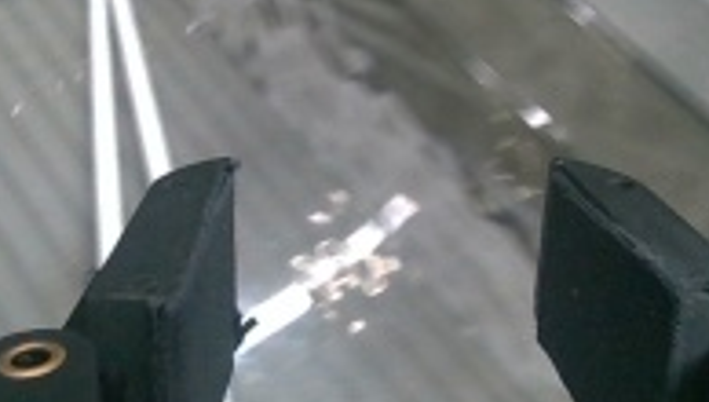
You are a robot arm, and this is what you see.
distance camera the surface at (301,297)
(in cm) 21.6
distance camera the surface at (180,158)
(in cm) 23.1
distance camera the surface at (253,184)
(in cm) 23.1
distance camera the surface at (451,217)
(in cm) 20.4
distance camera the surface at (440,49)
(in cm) 17.9
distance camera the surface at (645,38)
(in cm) 30.5
